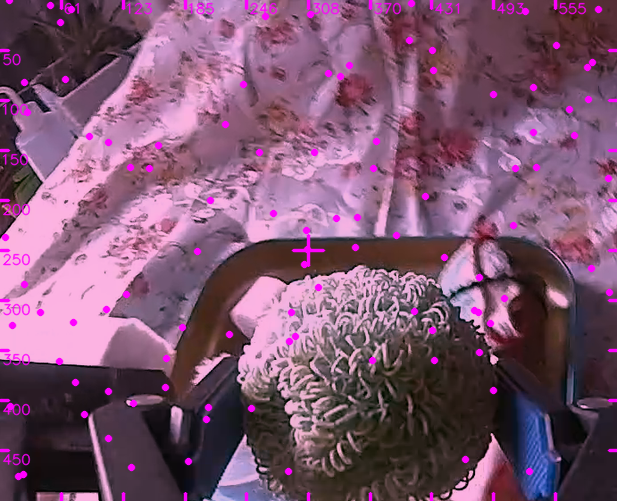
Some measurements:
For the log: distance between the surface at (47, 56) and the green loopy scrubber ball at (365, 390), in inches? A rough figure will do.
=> 34 inches.
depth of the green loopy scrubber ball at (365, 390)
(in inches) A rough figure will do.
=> 4 inches.
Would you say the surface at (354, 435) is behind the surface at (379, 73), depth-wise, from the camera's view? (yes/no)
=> No.
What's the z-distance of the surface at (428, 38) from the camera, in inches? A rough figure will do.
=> 15 inches.
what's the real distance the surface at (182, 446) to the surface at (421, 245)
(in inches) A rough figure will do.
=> 10 inches.
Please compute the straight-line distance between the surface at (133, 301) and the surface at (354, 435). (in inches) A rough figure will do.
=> 12 inches.
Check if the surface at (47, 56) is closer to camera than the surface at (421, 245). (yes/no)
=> No.
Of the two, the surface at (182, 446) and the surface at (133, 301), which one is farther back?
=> The surface at (133, 301).
